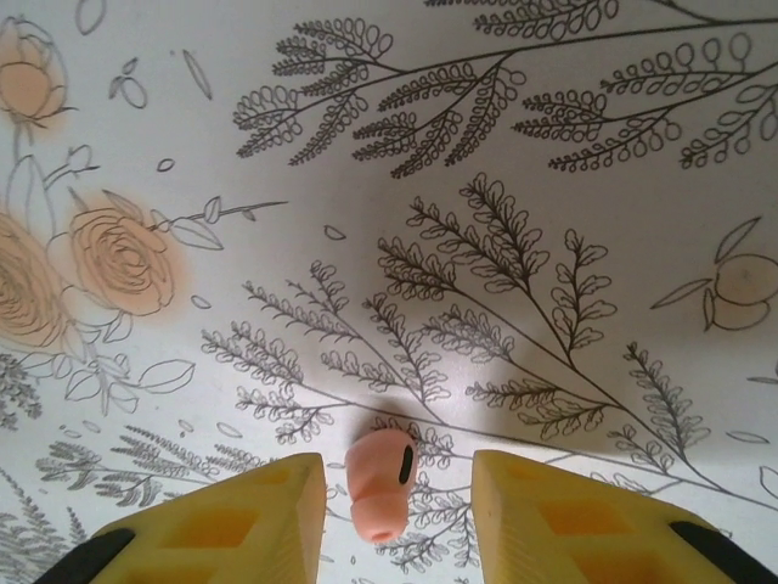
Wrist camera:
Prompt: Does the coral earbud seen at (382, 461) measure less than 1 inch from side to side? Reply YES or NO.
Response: YES.

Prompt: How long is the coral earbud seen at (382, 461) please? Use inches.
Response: 0.9

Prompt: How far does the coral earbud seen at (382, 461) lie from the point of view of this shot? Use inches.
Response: 4.0

